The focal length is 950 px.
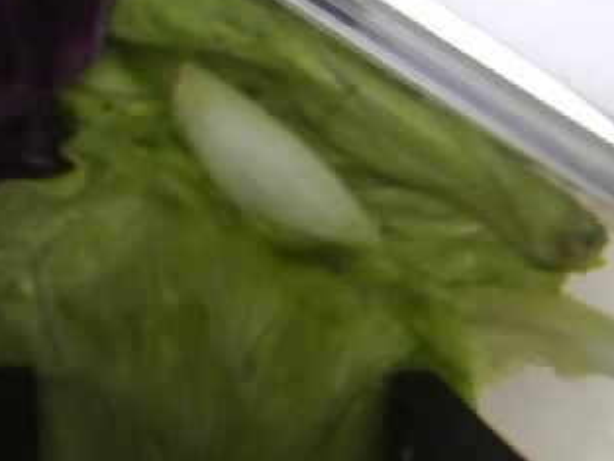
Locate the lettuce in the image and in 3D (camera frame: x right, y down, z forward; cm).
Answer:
(210, 387), at (-1.2, 1.9, 11.8)

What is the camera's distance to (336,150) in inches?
4.75

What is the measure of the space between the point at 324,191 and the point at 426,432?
1.23 inches

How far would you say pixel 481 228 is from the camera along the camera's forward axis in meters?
0.125

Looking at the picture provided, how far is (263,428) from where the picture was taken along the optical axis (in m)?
0.118

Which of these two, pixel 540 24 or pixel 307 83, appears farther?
pixel 540 24

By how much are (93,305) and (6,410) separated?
0.018 metres

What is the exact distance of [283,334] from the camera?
0.117 metres

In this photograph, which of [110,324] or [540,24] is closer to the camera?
[110,324]

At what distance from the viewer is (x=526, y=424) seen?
16.1 cm

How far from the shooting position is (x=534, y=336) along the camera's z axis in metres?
0.130

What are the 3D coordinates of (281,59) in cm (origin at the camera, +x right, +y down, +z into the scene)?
(-0.3, -2.0, 11.4)

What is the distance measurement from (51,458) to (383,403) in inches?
1.65

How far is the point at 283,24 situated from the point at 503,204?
0.036 m

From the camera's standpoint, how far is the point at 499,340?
13.1cm

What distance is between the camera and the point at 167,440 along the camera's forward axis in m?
0.119

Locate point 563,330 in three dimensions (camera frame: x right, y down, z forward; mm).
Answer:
(33, 13, 129)
